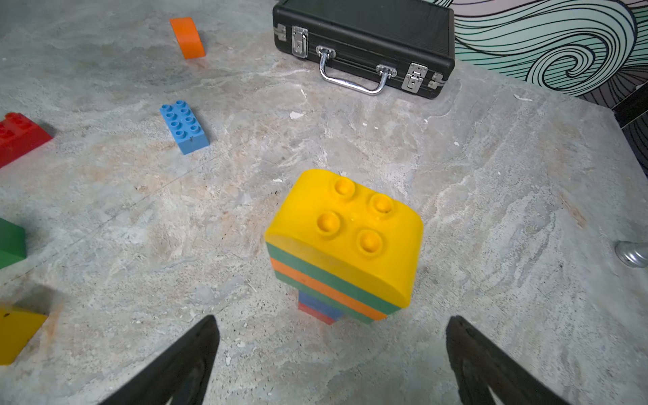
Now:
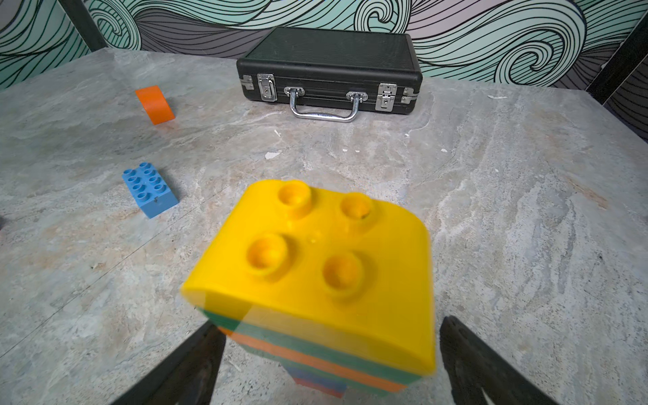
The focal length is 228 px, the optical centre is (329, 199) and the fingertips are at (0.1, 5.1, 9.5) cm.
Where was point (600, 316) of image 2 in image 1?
[542, 309]
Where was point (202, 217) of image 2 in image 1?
[230, 163]
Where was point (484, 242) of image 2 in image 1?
[468, 234]
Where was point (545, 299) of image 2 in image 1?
[504, 288]
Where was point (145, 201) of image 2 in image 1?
[182, 139]
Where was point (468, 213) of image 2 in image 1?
[462, 206]
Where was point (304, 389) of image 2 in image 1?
[303, 314]
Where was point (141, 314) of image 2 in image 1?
[179, 234]
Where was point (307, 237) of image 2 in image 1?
[349, 216]
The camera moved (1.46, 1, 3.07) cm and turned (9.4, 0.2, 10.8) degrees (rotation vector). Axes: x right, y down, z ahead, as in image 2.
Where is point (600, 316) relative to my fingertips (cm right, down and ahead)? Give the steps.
Match in image 1: (542, 309)
Lens distortion: small, but non-square pixels can throw off triangulation
Depth by eye: about 18.9 cm
Right of the camera: about 22.5 cm
Down from the camera: about 9.1 cm
From the fingertips = (right, down, depth) - fingertips = (22.5, 9.1, 18.9) - (0.1, 5.1, 9.5) = (22.4, 4.0, 9.4) cm
Would the fingertips close on that exact spot? no
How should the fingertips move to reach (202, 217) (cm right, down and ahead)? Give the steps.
Match in image 1: (230, 163)
Lens distortion: small
Without the rotation = (230, 163) rotated by (-9.4, -0.2, -10.8) degrees = (228, 220)
Parallax in x = 228 - 202 = 26 px
Pixels from centre = 228 - 329 = -101 px
Depth = (focal length * move right - pixels from centre * move ahead) / parallax = (228 * 1.46 - (-101) * 3.07) / 26 = (332.88 - (-310.07)) / 26 = 642.95 / 26 = 24.7 cm
Right of the camera: about -13.8 cm
Down from the camera: about 1.8 cm
From the fingertips = (right, down, depth) - fingertips = (-13.8, 1.8, 24.7) - (0.1, 5.1, 9.5) = (-13.9, -3.3, 15.2) cm
Would the fingertips close on that exact spot? no
